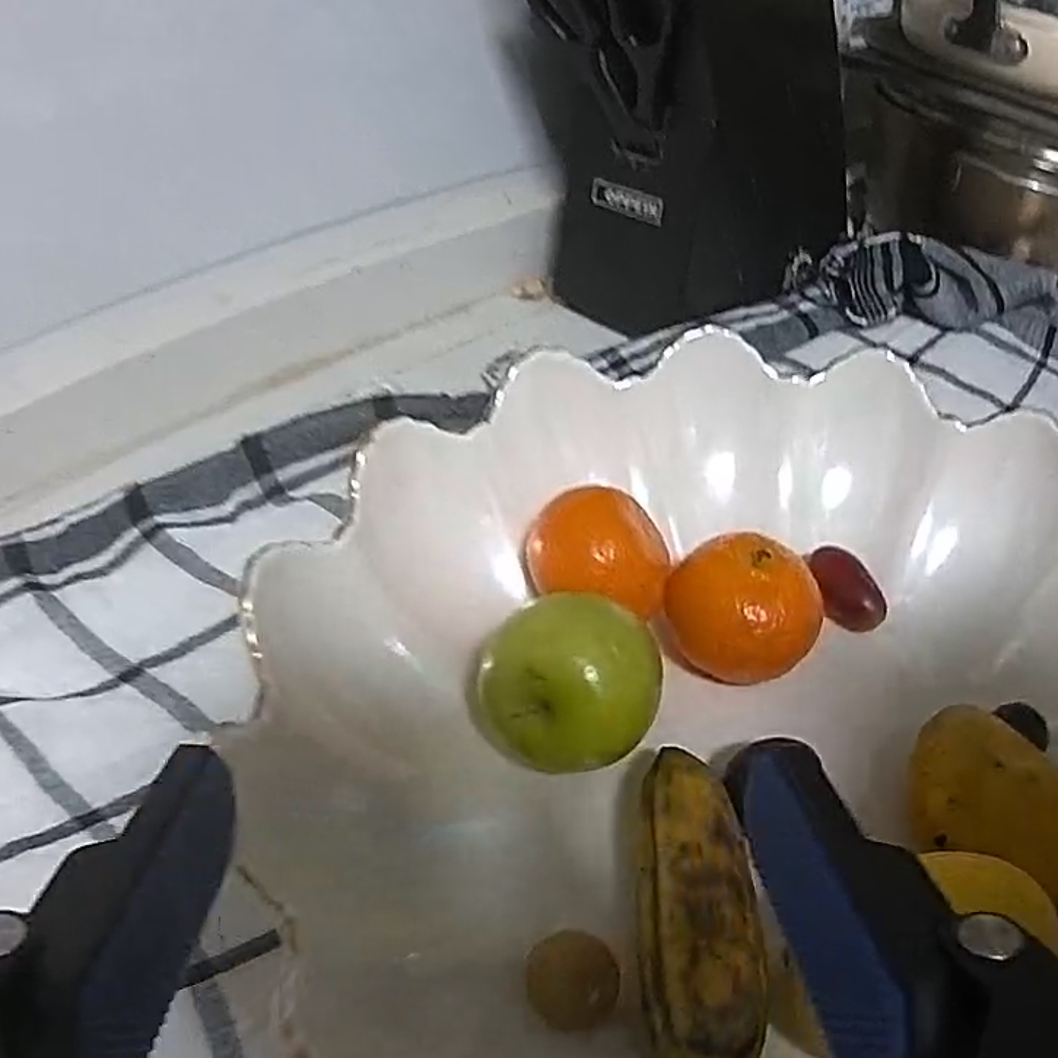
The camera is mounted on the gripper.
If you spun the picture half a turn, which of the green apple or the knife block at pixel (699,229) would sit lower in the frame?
the knife block
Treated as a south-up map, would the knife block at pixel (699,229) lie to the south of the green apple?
yes
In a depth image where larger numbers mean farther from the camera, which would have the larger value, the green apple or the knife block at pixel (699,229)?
the knife block
